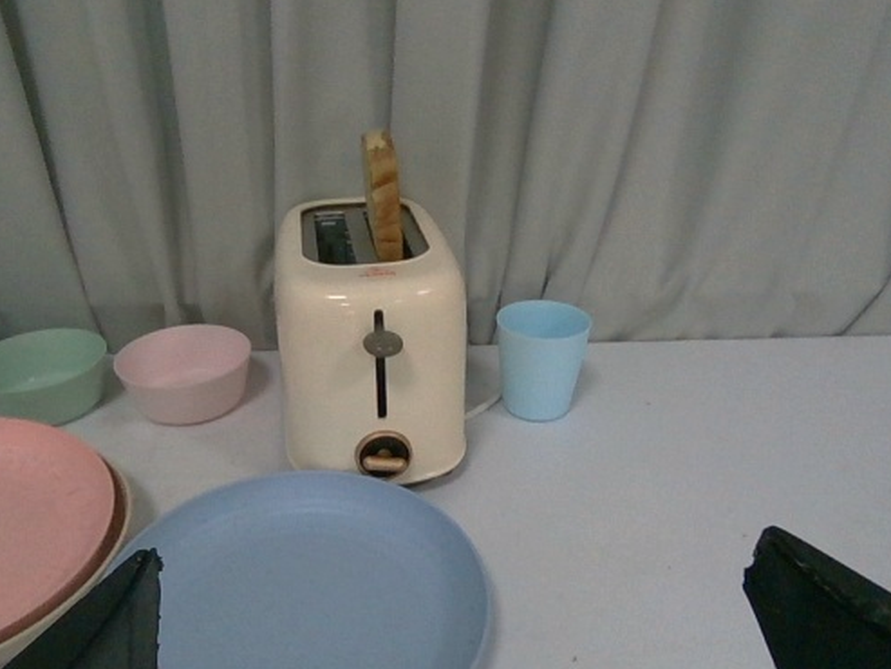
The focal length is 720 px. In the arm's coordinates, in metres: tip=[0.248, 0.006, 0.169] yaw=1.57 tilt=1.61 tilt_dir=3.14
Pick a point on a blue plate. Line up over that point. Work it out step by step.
Blue plate: pixel (311, 619)
Where the gripper would land: below the picture
Offset right in the picture ≈ -0.049 m
Offset up in the picture ≈ 0.236 m
Picture right, in the arm's axes = (cos(yaw), sin(yaw)) = (cos(1.57), sin(1.57)) = (0.001, 1.000)
Picture up, in the arm's axes = (-sin(yaw), cos(yaw)) = (-1.000, 0.001)
Move = offset right × picture right + offset up × picture up = -0.049 × (0.001, 1.000) + 0.236 × (-1.000, 0.001) = (-0.236, -0.049) m
Target = tip + move = (0.248, 0.006) + (-0.236, -0.049) = (0.012, -0.043) m
Distance to move = √((-0.236)² + (-0.049)²) = 0.241 m
Lined up before moving (within 0.02 m)? 0.241 ≥ 0.02, so no
